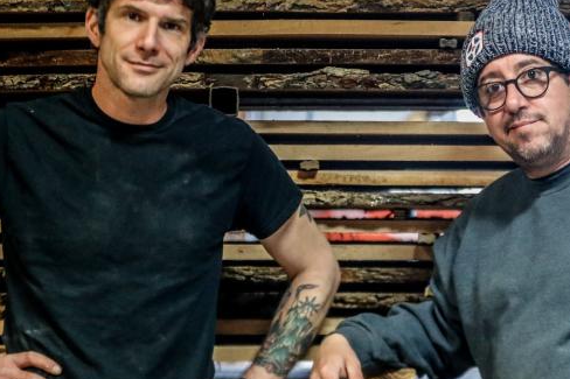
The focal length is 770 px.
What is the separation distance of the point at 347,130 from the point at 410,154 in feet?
0.87

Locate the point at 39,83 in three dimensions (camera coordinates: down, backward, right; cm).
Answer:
(-41, -316, -95)

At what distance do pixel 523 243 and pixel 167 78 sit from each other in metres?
1.10

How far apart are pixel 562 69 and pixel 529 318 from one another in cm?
71

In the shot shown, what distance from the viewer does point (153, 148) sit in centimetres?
227

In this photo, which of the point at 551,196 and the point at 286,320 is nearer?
the point at 551,196

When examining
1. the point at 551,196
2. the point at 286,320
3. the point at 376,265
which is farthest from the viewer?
the point at 376,265

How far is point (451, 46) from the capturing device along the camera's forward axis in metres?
3.02

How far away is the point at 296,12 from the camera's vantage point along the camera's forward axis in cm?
310

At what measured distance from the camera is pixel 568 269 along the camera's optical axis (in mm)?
1966

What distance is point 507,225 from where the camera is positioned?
7.08 ft

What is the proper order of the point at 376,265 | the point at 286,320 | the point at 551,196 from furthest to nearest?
the point at 376,265 → the point at 286,320 → the point at 551,196

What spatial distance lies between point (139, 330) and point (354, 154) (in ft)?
4.03

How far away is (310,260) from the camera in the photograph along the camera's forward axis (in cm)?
253

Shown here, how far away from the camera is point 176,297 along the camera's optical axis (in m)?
2.20

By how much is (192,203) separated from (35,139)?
47 centimetres

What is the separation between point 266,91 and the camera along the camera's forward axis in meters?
3.09

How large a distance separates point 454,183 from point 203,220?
1.16 metres

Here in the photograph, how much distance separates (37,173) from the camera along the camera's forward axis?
7.35 ft

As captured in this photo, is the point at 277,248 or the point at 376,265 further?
the point at 376,265

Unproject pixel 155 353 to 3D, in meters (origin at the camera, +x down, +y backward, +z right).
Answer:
(0.46, -2.15, -0.36)

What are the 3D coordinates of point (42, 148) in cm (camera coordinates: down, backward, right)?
(-11, -227, -68)
